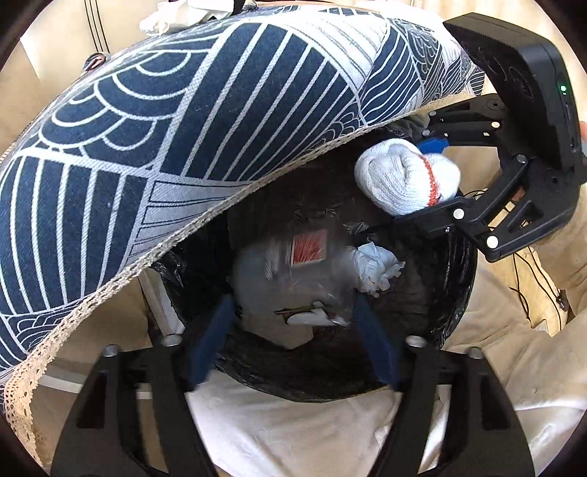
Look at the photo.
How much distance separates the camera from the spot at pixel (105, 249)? 6.2 centimetres
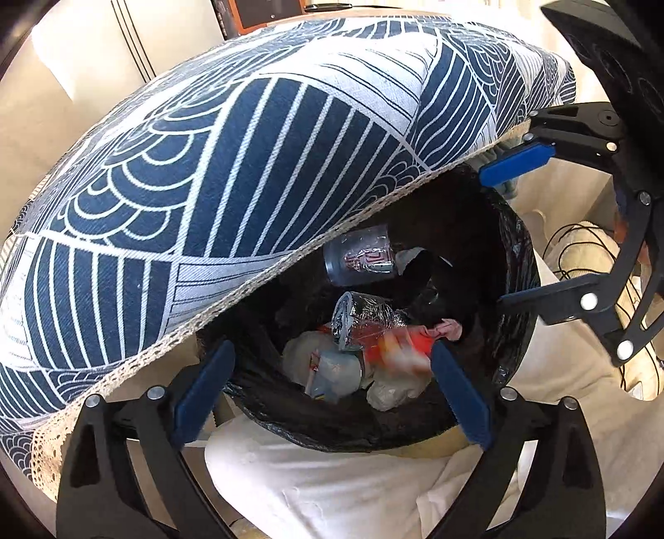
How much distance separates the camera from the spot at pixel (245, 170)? 7.4 centimetres
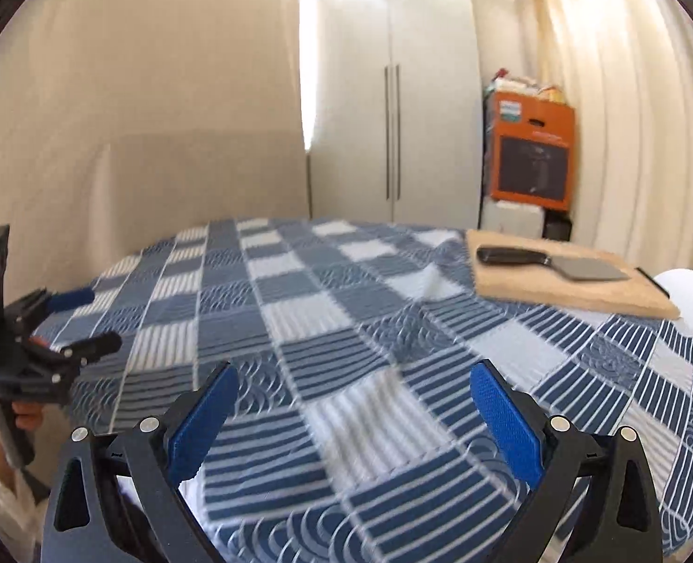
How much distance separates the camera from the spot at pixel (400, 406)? 17.4 centimetres
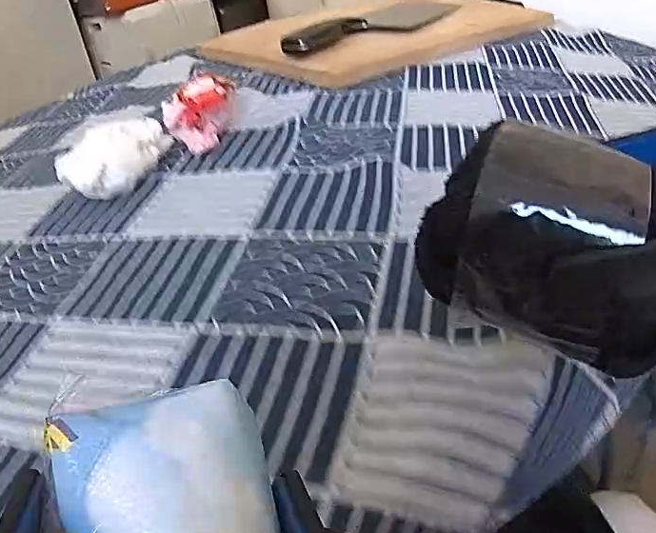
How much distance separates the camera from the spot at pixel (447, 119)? 40.9 centimetres
